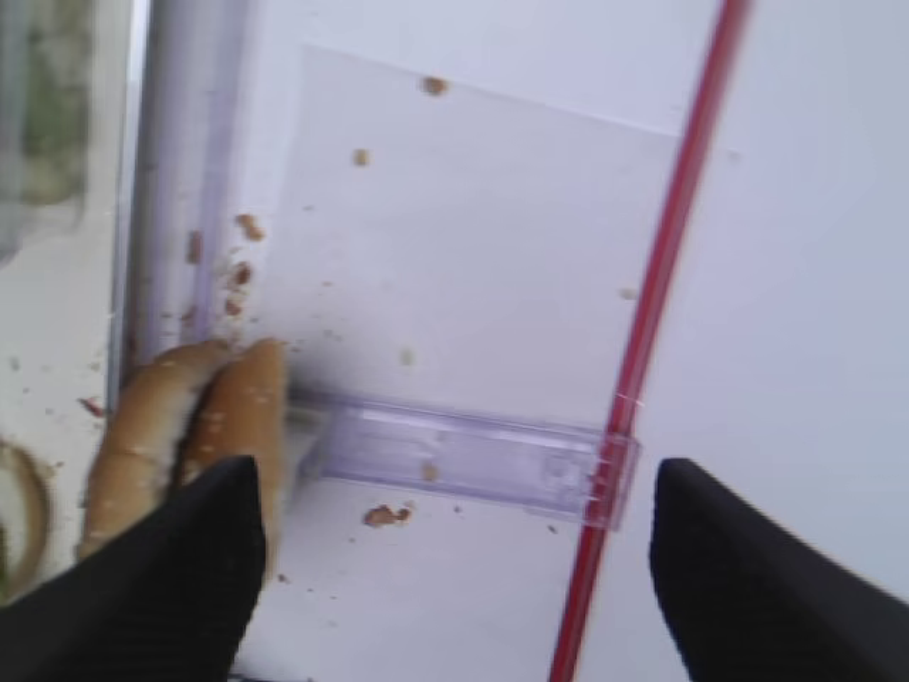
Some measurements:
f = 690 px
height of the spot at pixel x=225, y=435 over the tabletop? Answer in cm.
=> about 7.2 cm
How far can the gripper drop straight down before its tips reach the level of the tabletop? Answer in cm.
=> about 14.3 cm
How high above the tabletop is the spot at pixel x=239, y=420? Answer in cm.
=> about 7.1 cm
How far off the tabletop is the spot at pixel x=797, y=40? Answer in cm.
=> about 0.0 cm
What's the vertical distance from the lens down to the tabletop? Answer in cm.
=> about 25.1 cm
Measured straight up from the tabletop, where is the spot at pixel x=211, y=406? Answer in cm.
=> about 6.4 cm
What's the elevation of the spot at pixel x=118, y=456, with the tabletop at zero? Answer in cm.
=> about 7.9 cm
